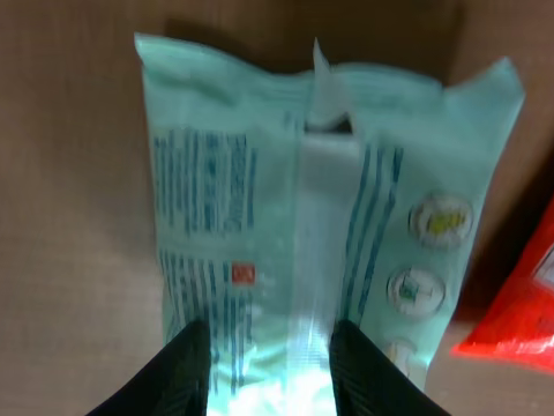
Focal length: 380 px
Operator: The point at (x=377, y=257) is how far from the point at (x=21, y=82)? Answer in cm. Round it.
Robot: around 10 cm
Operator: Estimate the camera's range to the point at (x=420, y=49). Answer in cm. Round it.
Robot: around 10 cm
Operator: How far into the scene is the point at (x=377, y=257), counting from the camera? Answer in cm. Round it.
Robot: around 8 cm
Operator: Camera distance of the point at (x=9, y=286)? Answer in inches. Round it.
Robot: around 4 in
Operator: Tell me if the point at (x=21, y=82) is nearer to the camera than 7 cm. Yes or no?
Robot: no
